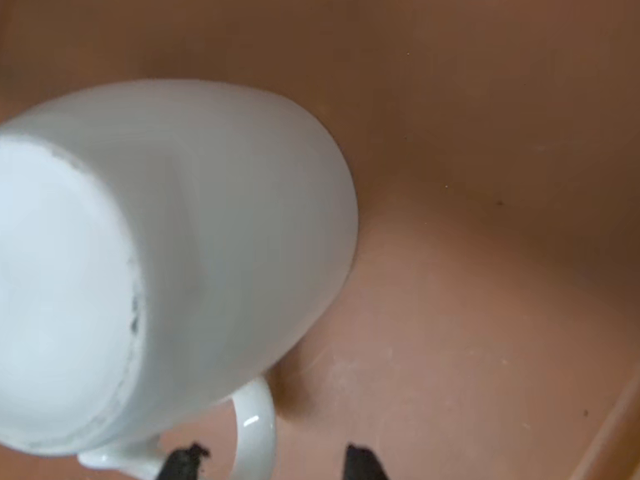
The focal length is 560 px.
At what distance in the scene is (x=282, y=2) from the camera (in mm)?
178

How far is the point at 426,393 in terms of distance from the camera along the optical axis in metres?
0.19

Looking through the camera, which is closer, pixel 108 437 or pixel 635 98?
pixel 108 437

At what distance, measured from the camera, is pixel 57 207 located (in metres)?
0.09

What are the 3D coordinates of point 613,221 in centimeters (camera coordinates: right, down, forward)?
(8.1, -0.6, 16.5)

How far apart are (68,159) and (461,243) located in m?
0.12

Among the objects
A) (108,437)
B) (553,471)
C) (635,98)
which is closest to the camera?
(108,437)

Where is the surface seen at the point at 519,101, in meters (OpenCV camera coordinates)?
(0.057, -0.038, 0.166)

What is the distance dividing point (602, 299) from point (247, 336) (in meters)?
0.11

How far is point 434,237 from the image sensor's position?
178mm

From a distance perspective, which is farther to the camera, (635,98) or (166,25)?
(166,25)

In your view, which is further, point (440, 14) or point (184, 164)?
point (440, 14)

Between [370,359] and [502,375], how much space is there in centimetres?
4.0

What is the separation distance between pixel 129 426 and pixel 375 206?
10.4 centimetres

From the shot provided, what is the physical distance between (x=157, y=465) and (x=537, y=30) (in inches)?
5.73

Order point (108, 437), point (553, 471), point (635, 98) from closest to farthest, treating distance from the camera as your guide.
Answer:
point (108, 437)
point (635, 98)
point (553, 471)

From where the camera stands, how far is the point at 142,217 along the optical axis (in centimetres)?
9.1

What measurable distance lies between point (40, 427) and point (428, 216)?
0.12 metres

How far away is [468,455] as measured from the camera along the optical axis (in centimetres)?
18.6

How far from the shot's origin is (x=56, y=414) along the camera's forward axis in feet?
0.32

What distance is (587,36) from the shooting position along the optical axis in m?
0.16

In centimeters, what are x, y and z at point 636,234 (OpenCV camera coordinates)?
(8.6, -0.2, 16.4)

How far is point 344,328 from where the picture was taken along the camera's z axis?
19.0 cm
